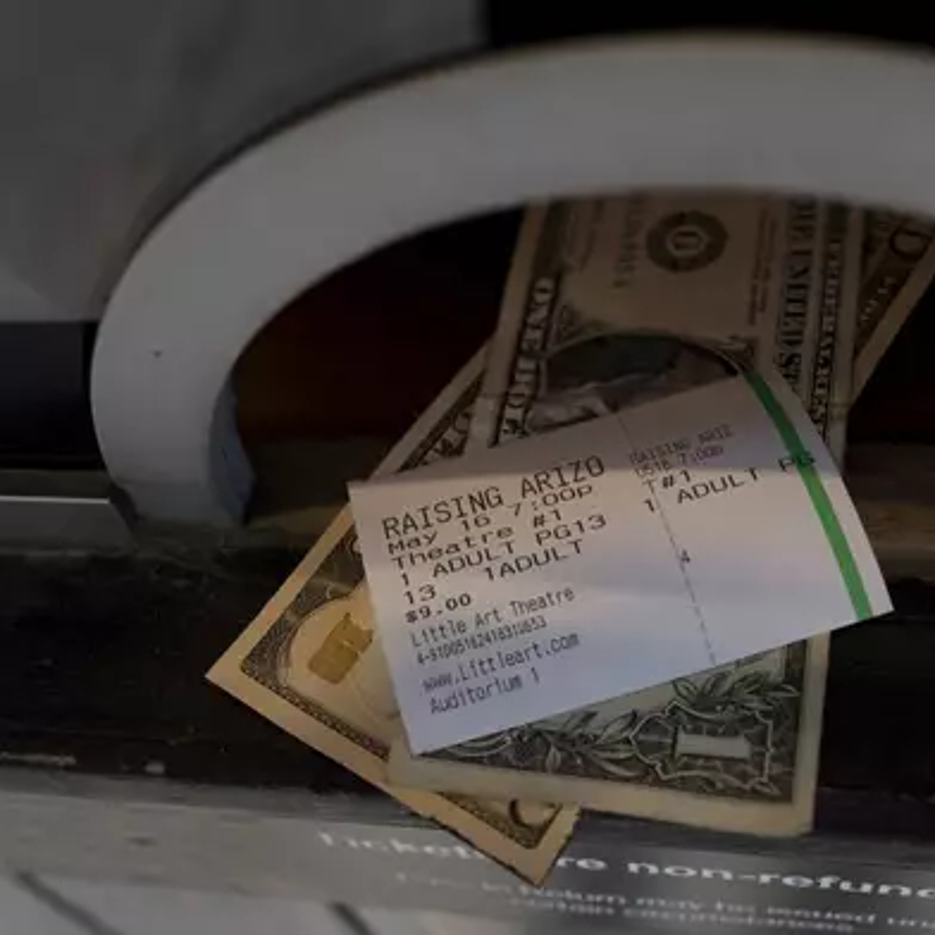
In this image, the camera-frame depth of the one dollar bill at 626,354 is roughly 47.3 centimeters.
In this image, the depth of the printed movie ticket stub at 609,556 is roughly 44.1 centimeters.
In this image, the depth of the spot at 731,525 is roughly 44.3 centimeters.
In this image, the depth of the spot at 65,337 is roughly 42.6 centimeters.
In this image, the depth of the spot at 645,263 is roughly 48.8 centimeters.
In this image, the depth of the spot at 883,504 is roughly 44.9 centimeters.
